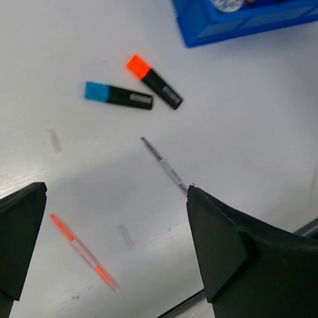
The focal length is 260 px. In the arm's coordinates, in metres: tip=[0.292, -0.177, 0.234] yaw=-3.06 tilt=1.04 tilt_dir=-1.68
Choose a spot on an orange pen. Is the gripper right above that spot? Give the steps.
Orange pen: pixel (85, 251)
Going straight down, the gripper lands at: (73, 193)
Gap right in the picture ≈ 0.018 m
Gap up in the picture ≈ -0.081 m
Picture right, in the arm's axes = (cos(yaw), sin(yaw)) = (cos(-3.06), sin(-3.06)) = (-0.997, -0.082)
Picture up, in the arm's axes = (-sin(yaw), cos(yaw)) = (0.082, -0.997)
Move = gap right * picture right + gap up * picture up = 0.018 * (-0.997, -0.082) + (-0.081) * (0.082, -0.997) = (-0.025, 0.079) m
Goal = tip + move = (0.292, -0.177) + (-0.025, 0.079) = (0.267, -0.098) m
Length of the move = sqrt((-0.025)^2 + 0.079^2) = 0.083 m
Lined up (within 0.02 m)? 0.083 >= 0.02, so no
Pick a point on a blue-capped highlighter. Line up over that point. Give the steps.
Blue-capped highlighter: pixel (116, 94)
Going straight down, the gripper lands at: (73, 193)
Gap right in the picture ≈ 0.056 m
Gap up in the picture ≈ 0.144 m
Picture right, in the arm's axes = (cos(yaw), sin(yaw)) = (cos(-3.06), sin(-3.06)) = (-0.997, -0.082)
Picture up, in the arm's axes = (-sin(yaw), cos(yaw)) = (0.082, -0.997)
Move = gap right * picture right + gap up * picture up = 0.056 * (-0.997, -0.082) + 0.144 * (0.082, -0.997) = (-0.044, -0.148) m
Goal = tip + move = (0.292, -0.177) + (-0.044, -0.148) = (0.248, -0.325) m
Length of the move = sqrt((-0.044)^2 + (-0.148)^2) = 0.154 m
Lined up already (within 0.02 m)? 0.154 >= 0.02, so no
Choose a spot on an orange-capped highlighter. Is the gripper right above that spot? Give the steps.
Orange-capped highlighter: pixel (155, 81)
Going straight down, the gripper lands at: (73, 193)
Gap right in the picture ≈ 0.117 m
Gap up in the picture ≈ 0.172 m
Picture right, in the arm's axes = (cos(yaw), sin(yaw)) = (cos(-3.06), sin(-3.06)) = (-0.997, -0.082)
Picture up, in the arm's axes = (-sin(yaw), cos(yaw)) = (0.082, -0.997)
Move = gap right * picture right + gap up * picture up = 0.117 * (-0.997, -0.082) + 0.172 * (0.082, -0.997) = (-0.103, -0.181) m
Goal = tip + move = (0.292, -0.177) + (-0.103, -0.181) = (0.189, -0.358) m
Length of the move = sqrt((-0.103)^2 + (-0.181)^2) = 0.208 m
Lined up (within 0.02 m)? 0.208 >= 0.02, so no
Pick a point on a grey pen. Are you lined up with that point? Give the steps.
Grey pen: pixel (163, 166)
Going straight down, the gripper lands at: (73, 193)
Gap right in the picture ≈ 0.137 m
Gap up in the picture ≈ 0.042 m
Picture right, in the arm's axes = (cos(yaw), sin(yaw)) = (cos(-3.06), sin(-3.06)) = (-0.997, -0.082)
Picture up, in the arm's axes = (-sin(yaw), cos(yaw)) = (0.082, -0.997)
Move = gap right * picture right + gap up * picture up = 0.137 * (-0.997, -0.082) + 0.042 * (0.082, -0.997) = (-0.133, -0.053) m
Goal = tip + move = (0.292, -0.177) + (-0.133, -0.053) = (0.159, -0.230) m
Length of the move = sqrt((-0.133)^2 + (-0.053)^2) = 0.143 m
Lined up (within 0.02 m)? 0.143 >= 0.02, so no
